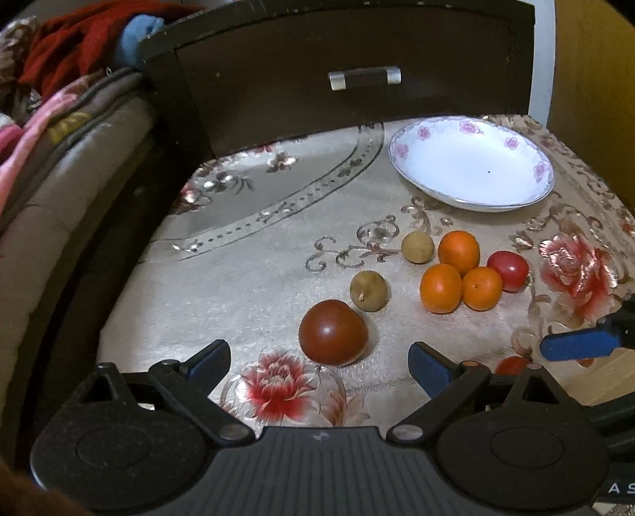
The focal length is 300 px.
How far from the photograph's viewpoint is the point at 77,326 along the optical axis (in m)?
0.180

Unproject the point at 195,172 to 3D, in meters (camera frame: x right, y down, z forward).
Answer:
(-0.176, -0.146, 0.375)

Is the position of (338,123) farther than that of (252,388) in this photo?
Yes

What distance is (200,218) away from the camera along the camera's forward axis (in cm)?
30.6

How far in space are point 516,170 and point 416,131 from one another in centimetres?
12.5

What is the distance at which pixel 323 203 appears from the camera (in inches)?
11.38

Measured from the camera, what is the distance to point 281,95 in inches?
12.71

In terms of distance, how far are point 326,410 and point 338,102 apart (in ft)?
1.148

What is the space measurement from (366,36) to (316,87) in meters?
0.094

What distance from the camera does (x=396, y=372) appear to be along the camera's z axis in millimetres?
176

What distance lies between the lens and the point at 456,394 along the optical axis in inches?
2.91

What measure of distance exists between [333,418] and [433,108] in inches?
15.47

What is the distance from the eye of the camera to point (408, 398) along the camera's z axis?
0.163m

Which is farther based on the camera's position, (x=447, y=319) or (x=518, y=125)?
(x=518, y=125)

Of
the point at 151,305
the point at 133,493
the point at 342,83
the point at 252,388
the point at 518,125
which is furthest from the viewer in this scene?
the point at 518,125

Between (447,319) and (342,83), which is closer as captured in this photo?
(447,319)

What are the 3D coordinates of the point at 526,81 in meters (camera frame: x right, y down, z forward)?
(0.309, -0.290, 0.288)

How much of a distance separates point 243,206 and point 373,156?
16.3 cm

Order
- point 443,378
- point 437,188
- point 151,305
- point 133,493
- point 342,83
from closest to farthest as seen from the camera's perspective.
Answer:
point 133,493, point 443,378, point 151,305, point 437,188, point 342,83

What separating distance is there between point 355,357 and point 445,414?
107 mm

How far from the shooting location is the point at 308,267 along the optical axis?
0.240 m

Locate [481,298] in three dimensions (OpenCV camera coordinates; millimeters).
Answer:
(108, 15, 178)

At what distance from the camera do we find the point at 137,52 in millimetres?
260
